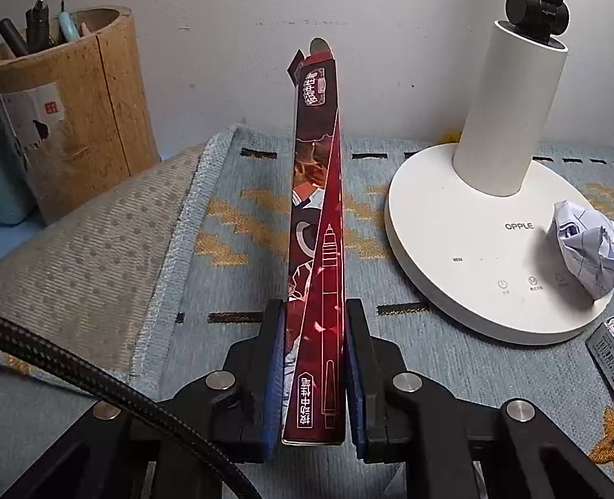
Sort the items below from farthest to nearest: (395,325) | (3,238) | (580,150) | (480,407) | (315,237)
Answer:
(580,150) > (3,238) > (395,325) > (315,237) > (480,407)

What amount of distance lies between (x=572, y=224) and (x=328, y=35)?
18.6 centimetres

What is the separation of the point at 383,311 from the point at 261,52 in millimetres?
179

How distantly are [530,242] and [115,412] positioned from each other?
212mm

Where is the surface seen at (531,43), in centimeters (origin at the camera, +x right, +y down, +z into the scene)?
(11.4, -10.1, 14.0)

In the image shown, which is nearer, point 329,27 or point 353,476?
point 353,476

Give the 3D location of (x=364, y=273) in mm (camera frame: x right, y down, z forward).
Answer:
(30, 13, 194)

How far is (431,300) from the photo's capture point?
0.578 ft

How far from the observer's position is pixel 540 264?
6.93 inches

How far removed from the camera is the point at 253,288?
18.7cm

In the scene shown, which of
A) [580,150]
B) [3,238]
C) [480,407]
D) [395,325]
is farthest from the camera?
[580,150]

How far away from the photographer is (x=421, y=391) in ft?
0.261

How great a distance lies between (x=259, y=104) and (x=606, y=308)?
0.892 ft

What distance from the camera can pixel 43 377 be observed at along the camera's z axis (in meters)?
0.134

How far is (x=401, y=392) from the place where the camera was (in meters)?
0.079

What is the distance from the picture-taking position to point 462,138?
0.214 m

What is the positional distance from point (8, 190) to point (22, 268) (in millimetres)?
86

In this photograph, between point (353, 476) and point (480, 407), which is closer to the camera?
point (480, 407)

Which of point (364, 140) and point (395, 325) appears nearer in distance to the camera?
point (395, 325)

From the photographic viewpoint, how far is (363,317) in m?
0.113

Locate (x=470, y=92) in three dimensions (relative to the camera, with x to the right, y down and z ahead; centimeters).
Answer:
(12.7, -11.8, 24.8)

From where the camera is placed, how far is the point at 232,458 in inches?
2.79
